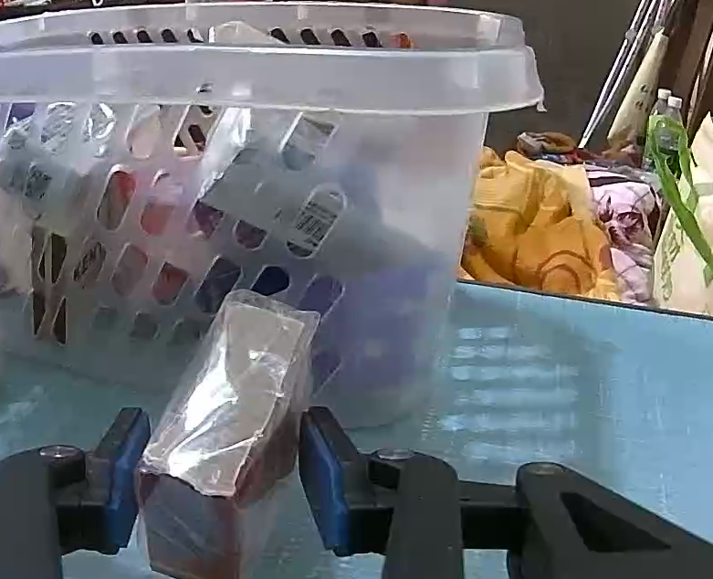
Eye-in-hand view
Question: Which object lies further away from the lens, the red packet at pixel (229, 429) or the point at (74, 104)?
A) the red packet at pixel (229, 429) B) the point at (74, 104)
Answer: B

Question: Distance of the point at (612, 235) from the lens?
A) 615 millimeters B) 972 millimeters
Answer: B

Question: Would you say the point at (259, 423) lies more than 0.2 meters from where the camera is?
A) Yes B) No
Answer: B

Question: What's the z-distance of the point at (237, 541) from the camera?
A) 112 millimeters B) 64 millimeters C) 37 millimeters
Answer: A

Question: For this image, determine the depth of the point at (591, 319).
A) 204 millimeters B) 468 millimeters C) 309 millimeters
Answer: C

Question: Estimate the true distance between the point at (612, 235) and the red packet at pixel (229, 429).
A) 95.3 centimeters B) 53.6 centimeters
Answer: A

